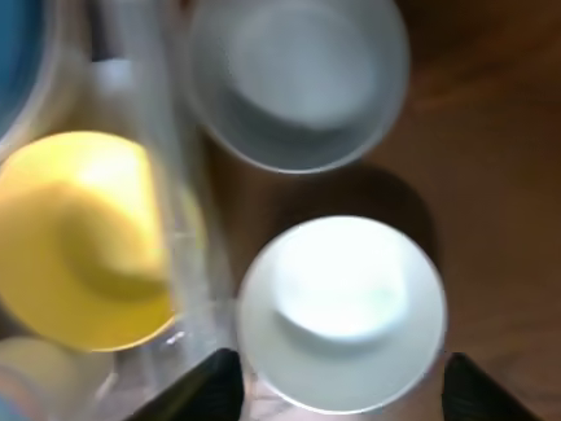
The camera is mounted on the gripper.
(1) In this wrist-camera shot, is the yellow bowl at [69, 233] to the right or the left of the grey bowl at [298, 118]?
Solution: left
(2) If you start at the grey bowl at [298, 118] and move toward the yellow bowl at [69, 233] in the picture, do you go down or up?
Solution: down
